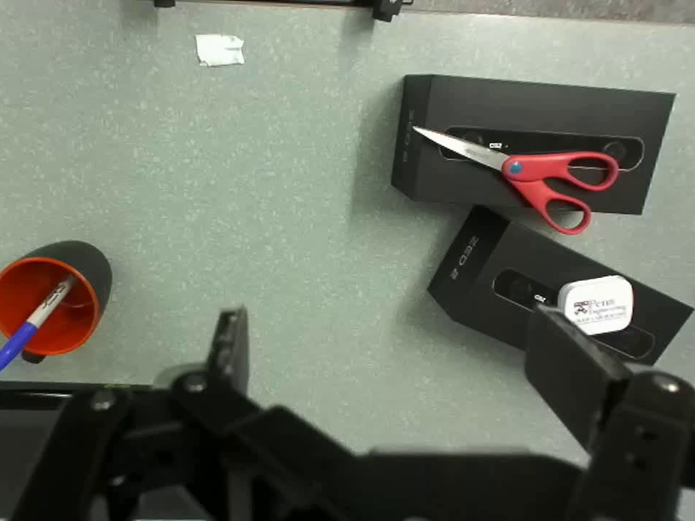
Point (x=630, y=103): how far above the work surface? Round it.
about 0.07 m
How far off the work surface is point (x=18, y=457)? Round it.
about 0.06 m
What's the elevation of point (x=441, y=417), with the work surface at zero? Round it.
about 0.00 m
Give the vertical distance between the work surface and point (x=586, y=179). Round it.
about 0.08 m
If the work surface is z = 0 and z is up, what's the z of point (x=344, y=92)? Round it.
about 0.00 m
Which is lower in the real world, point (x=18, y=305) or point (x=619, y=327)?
point (x=18, y=305)
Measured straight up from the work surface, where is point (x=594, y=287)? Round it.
about 0.09 m
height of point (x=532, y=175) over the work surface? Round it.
about 0.08 m
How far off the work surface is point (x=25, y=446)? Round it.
about 0.06 m
